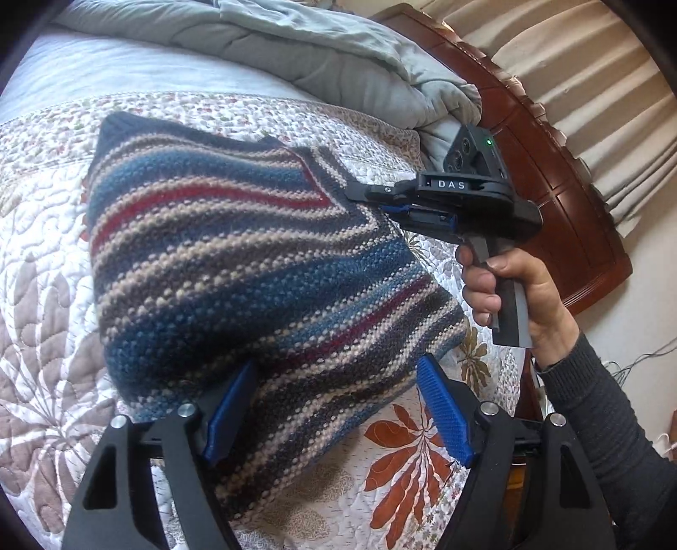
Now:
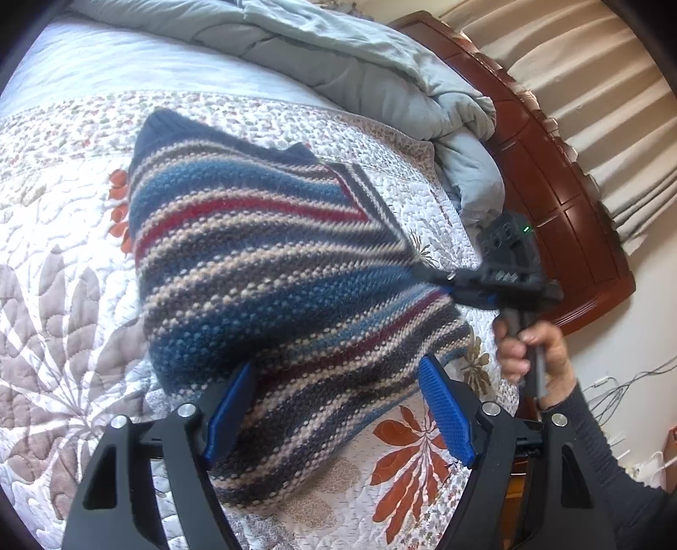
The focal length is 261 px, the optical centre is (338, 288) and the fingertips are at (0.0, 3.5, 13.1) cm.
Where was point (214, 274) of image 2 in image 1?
[166, 266]
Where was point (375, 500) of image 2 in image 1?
[371, 506]
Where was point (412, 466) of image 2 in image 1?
[410, 467]
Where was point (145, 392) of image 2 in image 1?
[116, 400]
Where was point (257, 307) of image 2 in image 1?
[215, 302]
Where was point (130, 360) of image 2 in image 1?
[100, 367]
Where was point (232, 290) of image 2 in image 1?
[185, 284]
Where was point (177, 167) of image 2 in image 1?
[121, 167]
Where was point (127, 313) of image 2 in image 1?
[95, 318]
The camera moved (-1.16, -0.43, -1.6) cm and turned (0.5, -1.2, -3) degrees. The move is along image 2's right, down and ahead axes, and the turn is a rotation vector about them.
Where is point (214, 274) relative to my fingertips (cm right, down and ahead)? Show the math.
Same point in image 1: (166, 266)
Lens distortion: too large to triangulate
Depth by eye ≈ 11.0 cm
Right of the camera ≈ -5.7 cm
Down from the camera ≈ -0.6 cm
From the fingertips = (right, down, depth) − fingertips = (-5.7, -0.6, 11.0) − (0.0, 3.5, 13.1) = (-5.7, -4.1, -2.1) cm
Between the fingers? no
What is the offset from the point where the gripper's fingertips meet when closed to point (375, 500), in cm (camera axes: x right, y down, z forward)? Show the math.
Same point in image 1: (371, 506)
Lens distortion: too large to triangulate
Depth by eye ≈ 16.9 cm
Right of the camera ≈ 3.3 cm
Down from the camera ≈ 18.5 cm
From the fingertips = (right, down, depth) − fingertips = (3.3, 18.5, 16.9) − (0.0, 3.5, 13.1) = (3.3, 15.0, 3.8) cm
Between the fingers? no
